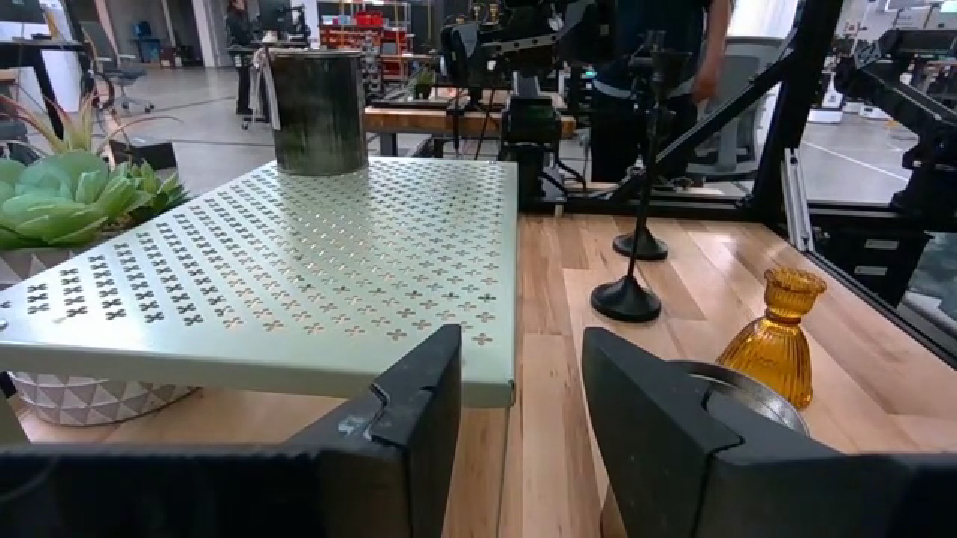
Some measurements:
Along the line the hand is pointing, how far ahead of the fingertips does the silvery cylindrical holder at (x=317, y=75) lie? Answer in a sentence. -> Counting only the direction the gripper points, the silvery cylindrical holder at (x=317, y=75) is ahead of the jaw tips by 29.0 centimetres.
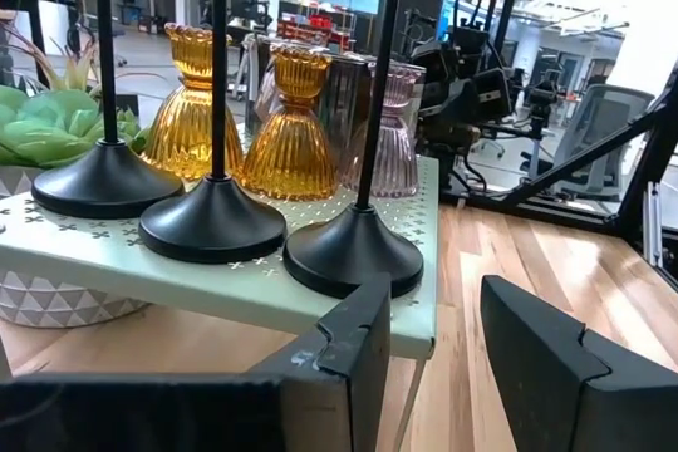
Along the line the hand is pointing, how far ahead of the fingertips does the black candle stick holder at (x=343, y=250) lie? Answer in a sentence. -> Counting only the direction the gripper points, the black candle stick holder at (x=343, y=250) is ahead of the jaw tips by 7.1 centimetres.
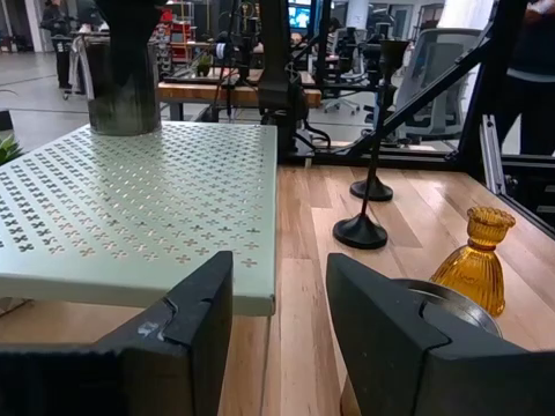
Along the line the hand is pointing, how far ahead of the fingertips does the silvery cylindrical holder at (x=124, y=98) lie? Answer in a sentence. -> Counting only the direction the gripper points, the silvery cylindrical holder at (x=124, y=98) is ahead of the jaw tips by 29.5 centimetres.
